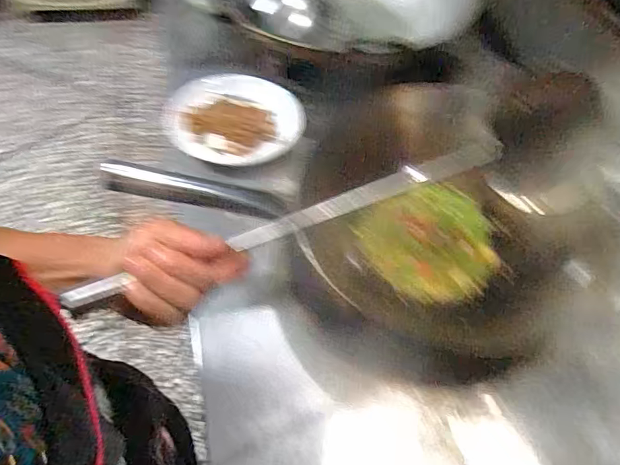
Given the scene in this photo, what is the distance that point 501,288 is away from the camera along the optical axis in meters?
0.568

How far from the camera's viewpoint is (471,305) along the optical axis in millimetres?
555

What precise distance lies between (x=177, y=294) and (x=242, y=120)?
1.461 ft

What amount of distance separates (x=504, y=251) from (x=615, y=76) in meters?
0.312

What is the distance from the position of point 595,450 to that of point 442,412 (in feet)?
0.551

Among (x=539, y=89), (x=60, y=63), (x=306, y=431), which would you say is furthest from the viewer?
(x=60, y=63)

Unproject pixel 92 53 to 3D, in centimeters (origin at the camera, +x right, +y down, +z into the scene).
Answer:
(-84.8, -70.0, 177.9)

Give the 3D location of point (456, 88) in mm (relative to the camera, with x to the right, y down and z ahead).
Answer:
(192, -189, 596)

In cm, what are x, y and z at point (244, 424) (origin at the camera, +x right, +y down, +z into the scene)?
(-7.1, 20.8, 49.5)

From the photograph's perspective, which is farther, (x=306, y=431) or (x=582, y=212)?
(x=582, y=212)

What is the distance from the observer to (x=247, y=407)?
502 millimetres

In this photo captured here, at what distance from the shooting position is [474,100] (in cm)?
59.5

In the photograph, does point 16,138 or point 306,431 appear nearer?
point 306,431

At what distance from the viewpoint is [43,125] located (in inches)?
62.62

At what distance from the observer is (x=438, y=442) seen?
48.4 cm

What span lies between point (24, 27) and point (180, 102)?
1.455 meters

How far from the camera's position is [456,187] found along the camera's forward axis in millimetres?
643

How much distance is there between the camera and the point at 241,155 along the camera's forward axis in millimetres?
670

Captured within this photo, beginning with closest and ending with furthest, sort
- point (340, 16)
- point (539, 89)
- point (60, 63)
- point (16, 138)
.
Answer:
point (539, 89), point (340, 16), point (16, 138), point (60, 63)

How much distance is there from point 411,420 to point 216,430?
0.212m

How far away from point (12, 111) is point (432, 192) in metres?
1.582

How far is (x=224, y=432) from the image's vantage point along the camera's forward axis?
493mm
